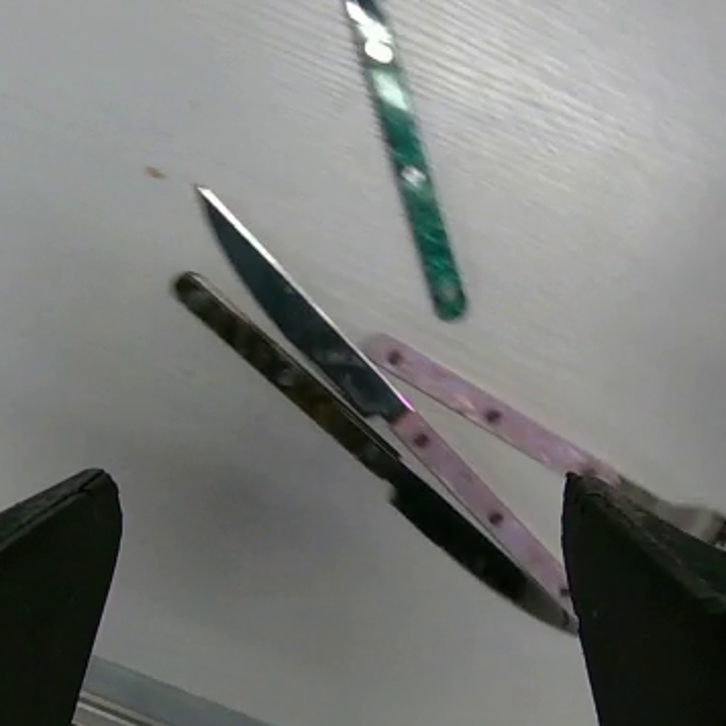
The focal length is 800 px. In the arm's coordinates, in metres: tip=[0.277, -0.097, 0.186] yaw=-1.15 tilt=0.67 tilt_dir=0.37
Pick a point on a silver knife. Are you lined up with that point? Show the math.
Silver knife: pixel (300, 323)
Going straight down, the gripper lands at: (337, 350)
Error right in the image ≈ -0.015 m
Error up in the image ≈ 0.010 m
Image right, in the arm's axes = (cos(yaw), sin(yaw)) = (cos(-1.15), sin(-1.15)) = (0.408, -0.913)
Image up, in the arm's axes = (-sin(yaw), cos(yaw)) = (0.913, 0.408)
Move = error right × image right + error up × image up = -0.015 × (0.408, -0.913) + 0.010 × (0.913, 0.408) = (0.003, 0.018) m
Goal = tip + move = (0.277, -0.097) + (0.003, 0.018) = (0.280, -0.079) m
Length of the move = √(0.003² + 0.018²) = 0.018 m
Lined up (within 0.02 m)? 0.018 < 0.02, so yes
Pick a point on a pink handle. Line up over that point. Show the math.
Pink handle: pixel (488, 419)
Going straight down, the gripper lands at: (337, 350)
Error right in the image ≈ 0.062 m
Error up in the image ≈ -0.029 m
Image right, in the arm's axes = (cos(yaw), sin(yaw)) = (cos(-1.15), sin(-1.15)) = (0.408, -0.913)
Image up, in the arm's axes = (-sin(yaw), cos(yaw)) = (0.913, 0.408)
Move = error right × image right + error up × image up = 0.062 × (0.408, -0.913) + (-0.029) × (0.913, 0.408) = (-0.001, -0.068) m
Goal = tip + move = (0.277, -0.097) + (-0.001, -0.068) = (0.276, -0.165) m
Length of the move = √((-0.001)² + (-0.068)²) = 0.068 m
Lined up before moving (within 0.02 m)? 0.068 ≥ 0.02, so no
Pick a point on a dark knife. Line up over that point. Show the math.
Dark knife: pixel (341, 439)
Going straight down, the gripper lands at: (337, 350)
Error right in the image ≈ 0.001 m
Error up in the image ≈ -0.037 m
Image right, in the arm's axes = (cos(yaw), sin(yaw)) = (cos(-1.15), sin(-1.15)) = (0.408, -0.913)
Image up, in the arm's axes = (-sin(yaw), cos(yaw)) = (0.913, 0.408)
Move = error right × image right + error up × image up = 0.001 × (0.408, -0.913) + (-0.037) × (0.913, 0.408) = (-0.033, -0.016) m
Goal = tip + move = (0.277, -0.097) + (-0.033, -0.016) = (0.244, -0.113) m
Length of the move = √((-0.033)² + (-0.016)²) = 0.037 m
Lined up before moving (within 0.02 m)? 0.037 ≥ 0.02, so no
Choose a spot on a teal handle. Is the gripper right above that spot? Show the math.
Teal handle: pixel (398, 129)
Going straight down, the gripper lands at: (337, 350)
Error right in the image ≈ 0.023 m
Error up in the image ≈ 0.084 m
Image right, in the arm's axes = (cos(yaw), sin(yaw)) = (cos(-1.15), sin(-1.15)) = (0.408, -0.913)
Image up, in the arm's axes = (-sin(yaw), cos(yaw)) = (0.913, 0.408)
Move = error right × image right + error up × image up = 0.023 × (0.408, -0.913) + 0.084 × (0.913, 0.408) = (0.086, 0.013) m
Goal = tip + move = (0.277, -0.097) + (0.086, 0.013) = (0.363, -0.084) m
Length of the move = √(0.086² + 0.013²) = 0.087 m
Lined up (within 0.02 m)? 0.087 ≥ 0.02, so no
